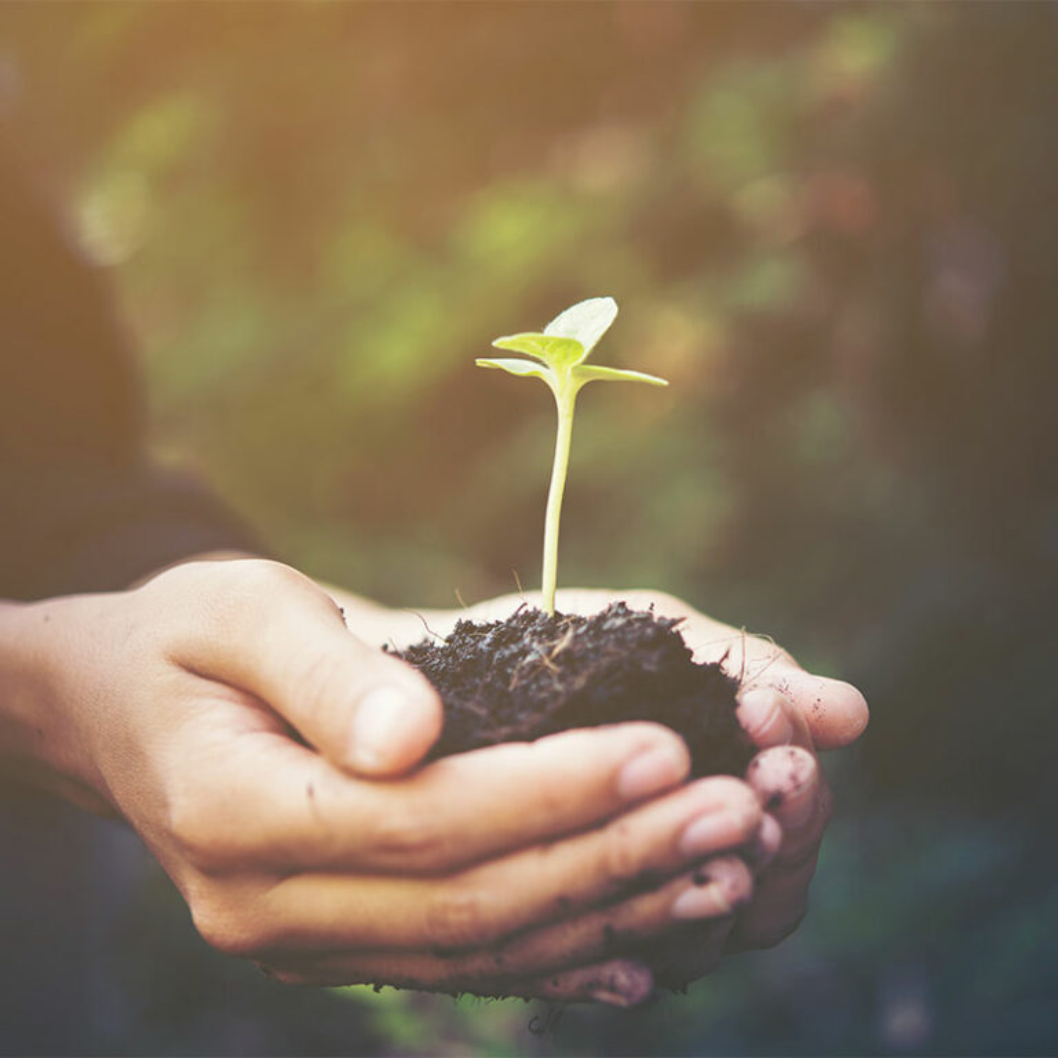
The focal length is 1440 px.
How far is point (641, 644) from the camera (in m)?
0.24
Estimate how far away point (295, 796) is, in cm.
22.8
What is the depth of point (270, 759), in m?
0.23
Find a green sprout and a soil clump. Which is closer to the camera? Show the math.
Green sprout: at (564, 383), depth ≈ 26.9 cm
Soil clump: at (580, 682), depth ≈ 23.7 cm
Compare the depths: 23.7 < 26.9
Closer to the camera: soil clump
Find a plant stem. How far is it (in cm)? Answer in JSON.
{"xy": [557, 488], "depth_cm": 26.7}
